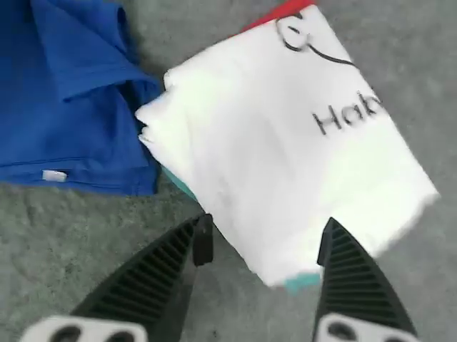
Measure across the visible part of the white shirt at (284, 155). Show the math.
True size ≈ 14.7 cm
Edges: (203, 209), (375, 95)
Apparent size = √((375 - 203)² + (209 - 95)²) = 206 px
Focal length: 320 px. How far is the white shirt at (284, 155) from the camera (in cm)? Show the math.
Depth = focal length × true size / apparent size = 320 × 14.7 / 206 = 22.8 cm
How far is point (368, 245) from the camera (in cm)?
22.6
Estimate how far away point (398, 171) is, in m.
0.23
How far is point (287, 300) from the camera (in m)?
0.30
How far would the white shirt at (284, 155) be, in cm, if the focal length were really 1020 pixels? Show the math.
Depth = focal length × true size / apparent size = 1020 × 14.7 / 206 = 72.8 cm
